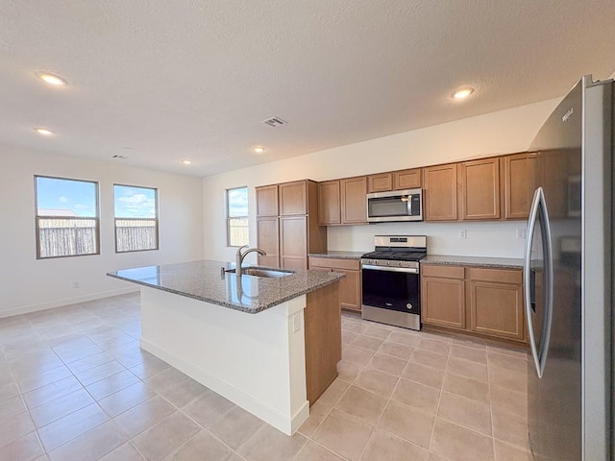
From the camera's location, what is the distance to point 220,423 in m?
1.76

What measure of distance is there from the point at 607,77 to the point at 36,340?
6.88 meters

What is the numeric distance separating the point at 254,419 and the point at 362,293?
7.17ft

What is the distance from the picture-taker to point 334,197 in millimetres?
4215

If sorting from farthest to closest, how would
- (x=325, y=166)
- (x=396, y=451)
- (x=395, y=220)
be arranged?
1. (x=325, y=166)
2. (x=395, y=220)
3. (x=396, y=451)

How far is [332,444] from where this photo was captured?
5.14ft

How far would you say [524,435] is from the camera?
5.25ft

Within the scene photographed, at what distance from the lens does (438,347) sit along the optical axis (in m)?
2.79

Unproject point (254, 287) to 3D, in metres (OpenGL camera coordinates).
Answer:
(-0.39, -0.42, -1.87)

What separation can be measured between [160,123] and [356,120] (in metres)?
2.50

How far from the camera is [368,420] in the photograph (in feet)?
5.78

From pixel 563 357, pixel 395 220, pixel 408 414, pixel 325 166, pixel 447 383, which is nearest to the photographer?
pixel 563 357

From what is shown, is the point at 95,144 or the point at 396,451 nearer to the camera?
the point at 396,451

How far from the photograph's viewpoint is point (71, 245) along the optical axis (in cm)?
466

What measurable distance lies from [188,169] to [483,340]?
6188 millimetres

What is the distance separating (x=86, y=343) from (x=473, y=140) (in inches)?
214

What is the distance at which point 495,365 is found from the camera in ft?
7.89

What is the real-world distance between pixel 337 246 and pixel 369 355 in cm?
215

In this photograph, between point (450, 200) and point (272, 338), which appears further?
point (450, 200)

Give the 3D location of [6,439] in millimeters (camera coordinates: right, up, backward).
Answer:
(-1962, -1361, -1646)

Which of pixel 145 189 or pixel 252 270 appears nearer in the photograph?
pixel 252 270

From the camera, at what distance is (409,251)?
3.70 meters

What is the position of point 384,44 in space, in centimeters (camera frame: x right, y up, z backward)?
(58, 140, -190)
